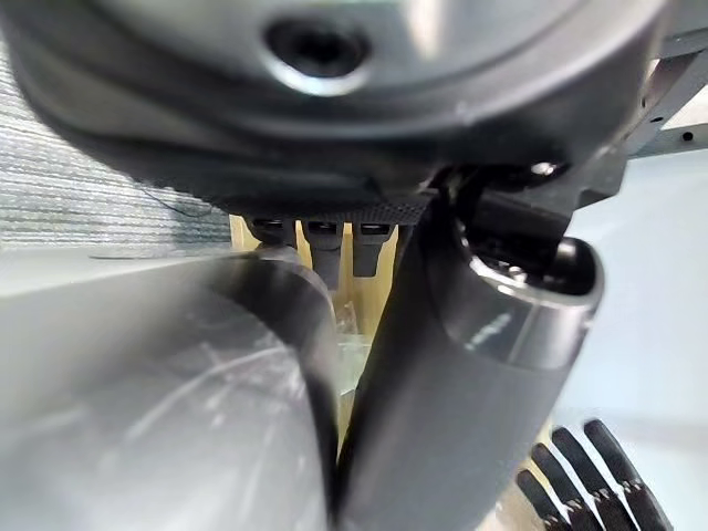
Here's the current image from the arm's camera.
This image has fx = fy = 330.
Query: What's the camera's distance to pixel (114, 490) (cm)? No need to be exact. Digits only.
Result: 7
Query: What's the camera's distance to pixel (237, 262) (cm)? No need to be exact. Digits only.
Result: 9
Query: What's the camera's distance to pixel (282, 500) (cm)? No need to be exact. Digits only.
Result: 7
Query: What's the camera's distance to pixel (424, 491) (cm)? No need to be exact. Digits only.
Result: 7
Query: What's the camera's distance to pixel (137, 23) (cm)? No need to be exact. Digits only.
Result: 4
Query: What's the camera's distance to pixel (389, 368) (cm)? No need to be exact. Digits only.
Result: 7
